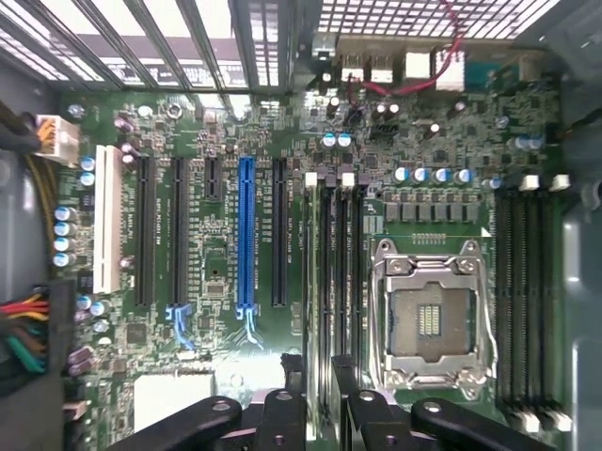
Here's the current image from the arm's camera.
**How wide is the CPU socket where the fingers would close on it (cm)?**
7.8 cm.

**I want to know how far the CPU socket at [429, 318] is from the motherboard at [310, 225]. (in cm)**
9.6 cm.

